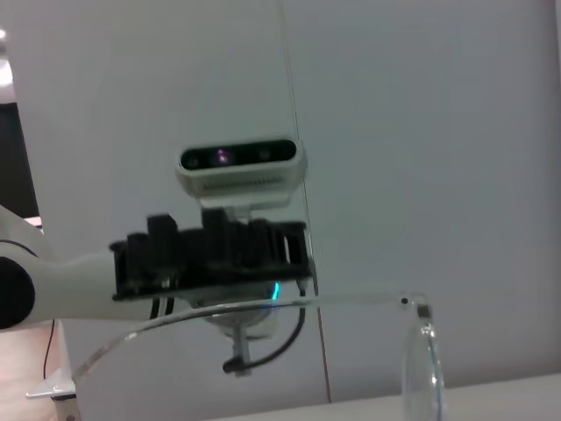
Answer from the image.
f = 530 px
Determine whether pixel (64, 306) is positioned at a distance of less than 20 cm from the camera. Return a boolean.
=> false
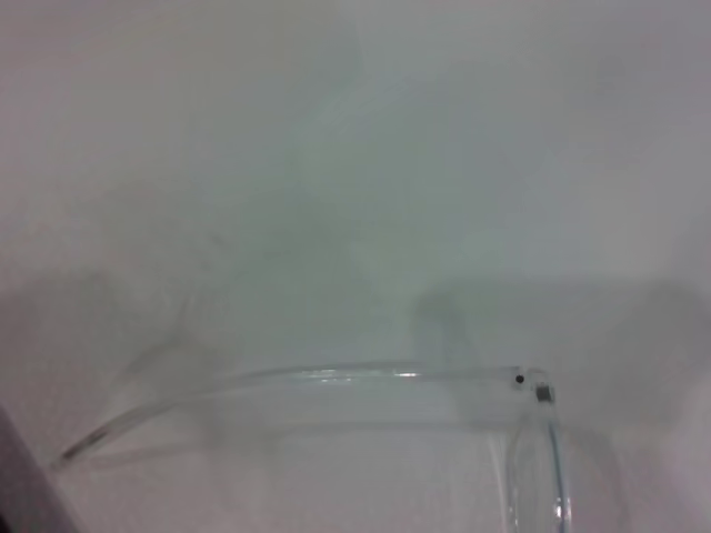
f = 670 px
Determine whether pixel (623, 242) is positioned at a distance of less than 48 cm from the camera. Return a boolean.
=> true
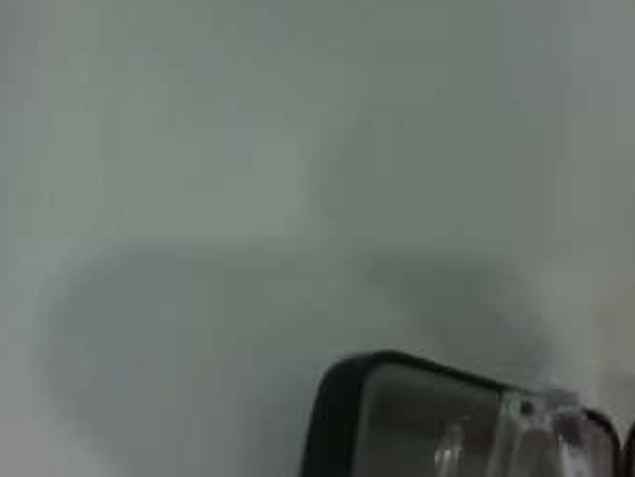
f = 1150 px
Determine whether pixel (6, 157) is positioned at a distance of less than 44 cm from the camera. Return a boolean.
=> true
